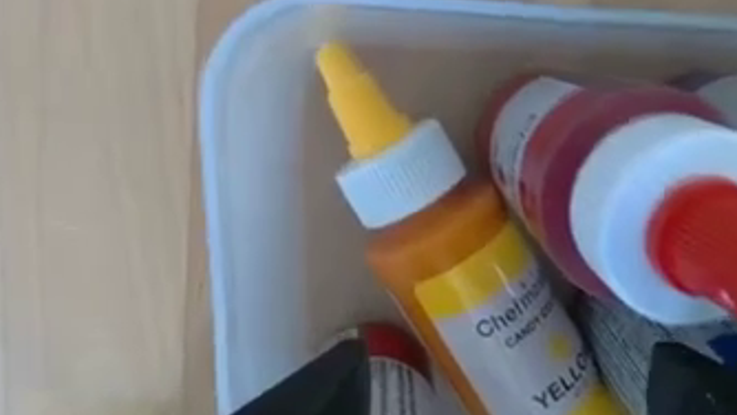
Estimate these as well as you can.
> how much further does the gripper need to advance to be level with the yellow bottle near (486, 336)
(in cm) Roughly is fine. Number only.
5
